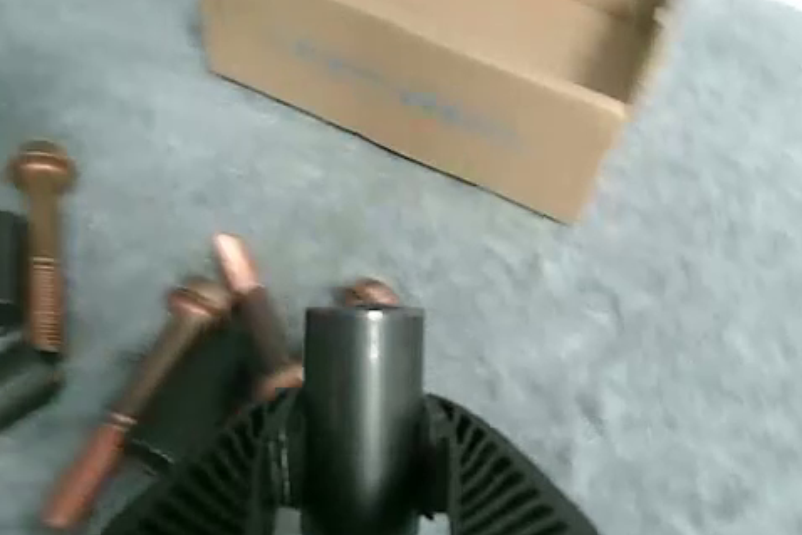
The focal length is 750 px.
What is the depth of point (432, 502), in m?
0.12
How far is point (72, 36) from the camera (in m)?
0.30
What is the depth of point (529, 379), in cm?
22.6
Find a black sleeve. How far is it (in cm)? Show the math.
Location: (363, 386)
Opposite edges: (307, 427), (420, 427)
Apparent span = 420 - 307 = 113 px
True span ~ 1.8 cm
Distance from the camera = focal length * true span / apparent span = 750 * 1.8 / 113 = 11.9 cm
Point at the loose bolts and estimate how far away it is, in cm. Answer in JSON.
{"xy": [41, 242], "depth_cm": 22.2}
